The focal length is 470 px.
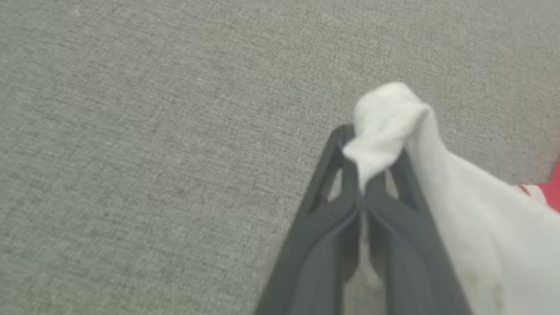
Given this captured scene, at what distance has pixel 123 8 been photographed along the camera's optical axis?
24.0 cm

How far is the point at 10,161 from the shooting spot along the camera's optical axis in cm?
18.5

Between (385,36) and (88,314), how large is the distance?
0.636ft

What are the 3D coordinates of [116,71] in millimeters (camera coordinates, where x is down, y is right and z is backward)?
(-37, -68, -215)

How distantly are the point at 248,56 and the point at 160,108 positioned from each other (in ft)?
0.167

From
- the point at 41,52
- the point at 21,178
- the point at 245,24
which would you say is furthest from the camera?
the point at 245,24

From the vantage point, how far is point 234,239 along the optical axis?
0.582 feet

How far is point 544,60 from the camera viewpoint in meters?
0.281

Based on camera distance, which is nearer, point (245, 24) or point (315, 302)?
point (315, 302)

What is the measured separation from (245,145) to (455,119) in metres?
0.106

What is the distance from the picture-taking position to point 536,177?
0.698ft

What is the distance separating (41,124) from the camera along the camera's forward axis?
0.194 m

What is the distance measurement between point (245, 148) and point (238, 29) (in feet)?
0.249

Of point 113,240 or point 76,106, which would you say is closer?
point 113,240

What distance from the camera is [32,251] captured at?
0.169 metres

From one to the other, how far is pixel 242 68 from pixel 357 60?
2.40 inches

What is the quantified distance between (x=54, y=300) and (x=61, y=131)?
63mm

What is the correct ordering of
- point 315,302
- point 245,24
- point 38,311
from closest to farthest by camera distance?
1. point 315,302
2. point 38,311
3. point 245,24

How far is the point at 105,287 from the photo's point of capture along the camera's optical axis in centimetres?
16.5

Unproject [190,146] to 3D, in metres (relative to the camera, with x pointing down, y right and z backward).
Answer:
(-0.005, -0.034, -0.197)

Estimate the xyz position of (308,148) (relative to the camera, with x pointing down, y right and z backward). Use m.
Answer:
(-0.004, 0.012, -0.203)

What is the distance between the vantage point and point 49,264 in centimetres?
16.7

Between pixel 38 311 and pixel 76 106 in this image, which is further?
pixel 76 106
